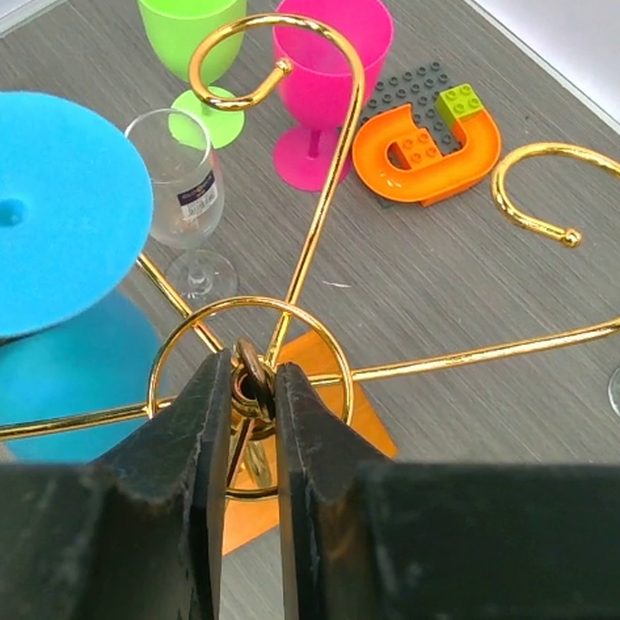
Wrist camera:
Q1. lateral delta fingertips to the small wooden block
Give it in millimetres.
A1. left: 7mm

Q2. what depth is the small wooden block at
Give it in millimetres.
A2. about 431mm

